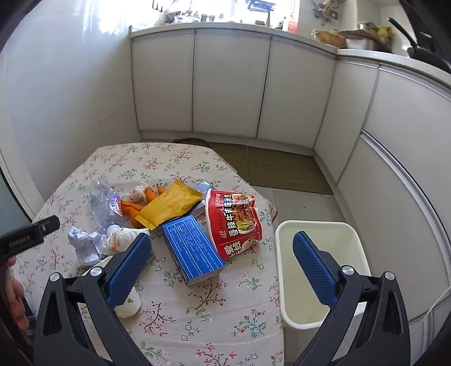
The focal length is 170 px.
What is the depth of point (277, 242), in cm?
29.8
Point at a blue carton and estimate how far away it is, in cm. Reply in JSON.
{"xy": [198, 261], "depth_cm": 22.8}
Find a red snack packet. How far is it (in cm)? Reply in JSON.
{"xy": [232, 218], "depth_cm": 27.8}
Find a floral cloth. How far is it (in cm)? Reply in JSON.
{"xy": [223, 320], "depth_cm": 19.2}
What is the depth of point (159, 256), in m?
0.265
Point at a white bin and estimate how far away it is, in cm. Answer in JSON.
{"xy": [303, 313], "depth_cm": 35.6}
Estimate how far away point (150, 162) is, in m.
0.456
